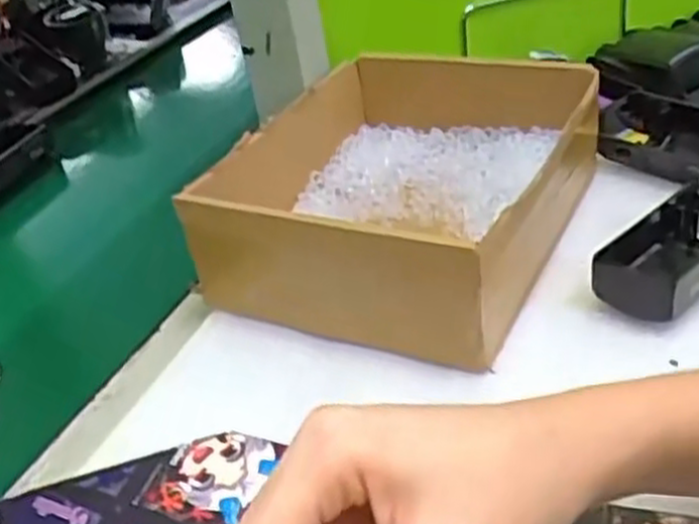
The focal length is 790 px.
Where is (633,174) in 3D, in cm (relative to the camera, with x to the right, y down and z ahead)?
(17.7, -5.4, 49.1)

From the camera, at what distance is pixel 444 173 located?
20.21 inches

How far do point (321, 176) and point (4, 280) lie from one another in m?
0.39

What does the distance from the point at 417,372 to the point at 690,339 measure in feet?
0.42

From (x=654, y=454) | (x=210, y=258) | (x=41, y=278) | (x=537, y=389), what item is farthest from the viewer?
(x=41, y=278)

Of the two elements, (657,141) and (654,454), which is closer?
(654,454)

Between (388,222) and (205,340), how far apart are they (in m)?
0.14

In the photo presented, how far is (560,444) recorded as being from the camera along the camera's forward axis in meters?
0.21

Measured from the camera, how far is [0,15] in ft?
2.69

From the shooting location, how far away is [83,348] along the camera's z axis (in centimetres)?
78.9

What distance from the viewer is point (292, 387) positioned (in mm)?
405

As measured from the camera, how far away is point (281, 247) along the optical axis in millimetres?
385

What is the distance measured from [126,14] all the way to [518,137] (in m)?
0.62

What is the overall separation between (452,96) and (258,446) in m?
0.29

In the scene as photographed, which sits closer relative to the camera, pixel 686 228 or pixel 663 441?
pixel 663 441

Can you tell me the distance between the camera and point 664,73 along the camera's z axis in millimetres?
523

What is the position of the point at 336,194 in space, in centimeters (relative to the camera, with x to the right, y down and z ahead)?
(-0.9, -4.4, 51.9)

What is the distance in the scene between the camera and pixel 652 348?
36.6 centimetres

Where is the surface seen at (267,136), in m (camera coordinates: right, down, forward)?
(-0.048, -0.074, 0.467)

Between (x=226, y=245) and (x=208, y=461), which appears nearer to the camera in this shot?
(x=208, y=461)

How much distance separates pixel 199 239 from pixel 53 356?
0.43m

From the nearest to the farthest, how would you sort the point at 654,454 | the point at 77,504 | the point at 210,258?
the point at 654,454, the point at 77,504, the point at 210,258

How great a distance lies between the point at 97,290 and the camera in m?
0.79
